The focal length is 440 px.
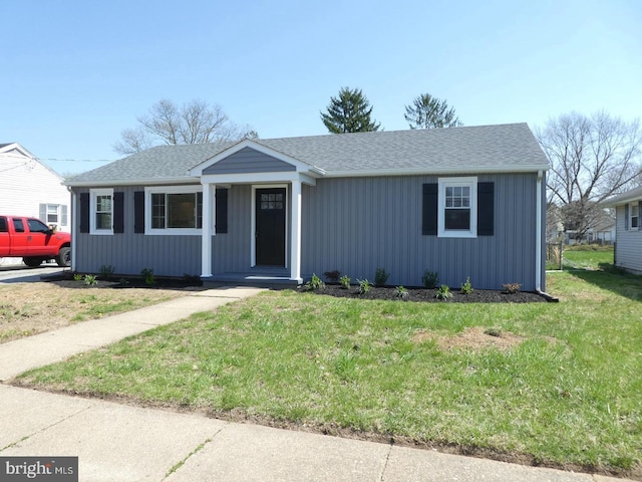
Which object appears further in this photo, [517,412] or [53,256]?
[53,256]

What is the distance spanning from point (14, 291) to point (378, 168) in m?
8.82

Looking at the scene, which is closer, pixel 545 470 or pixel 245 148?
pixel 545 470

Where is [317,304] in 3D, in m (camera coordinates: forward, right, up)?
(7.84, -0.06, -1.13)

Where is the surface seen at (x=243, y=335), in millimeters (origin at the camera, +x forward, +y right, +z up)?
(5664, -997, -1215)

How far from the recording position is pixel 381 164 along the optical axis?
34.6 ft

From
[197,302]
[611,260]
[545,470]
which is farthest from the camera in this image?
[611,260]

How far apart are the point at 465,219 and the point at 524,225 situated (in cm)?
121

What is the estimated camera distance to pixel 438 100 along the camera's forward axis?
4197 cm

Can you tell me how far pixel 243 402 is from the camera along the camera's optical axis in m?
3.58

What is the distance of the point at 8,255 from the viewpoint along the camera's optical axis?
1499 centimetres

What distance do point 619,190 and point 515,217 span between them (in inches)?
1508

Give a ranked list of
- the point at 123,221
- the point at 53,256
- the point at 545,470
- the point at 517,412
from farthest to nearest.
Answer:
the point at 53,256, the point at 123,221, the point at 517,412, the point at 545,470

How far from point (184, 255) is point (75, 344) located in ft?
22.4

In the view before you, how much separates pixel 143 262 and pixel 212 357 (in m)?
8.75

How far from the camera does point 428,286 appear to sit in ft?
32.7

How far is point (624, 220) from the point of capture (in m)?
17.3

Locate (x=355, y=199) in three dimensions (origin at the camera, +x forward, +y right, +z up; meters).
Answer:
(10.67, 0.84, 1.01)

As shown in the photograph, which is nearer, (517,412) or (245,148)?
(517,412)

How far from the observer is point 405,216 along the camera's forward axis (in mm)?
10289

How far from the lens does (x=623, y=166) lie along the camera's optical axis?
39469 mm

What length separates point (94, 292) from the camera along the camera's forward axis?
9953 millimetres

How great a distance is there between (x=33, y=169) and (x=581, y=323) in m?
24.2
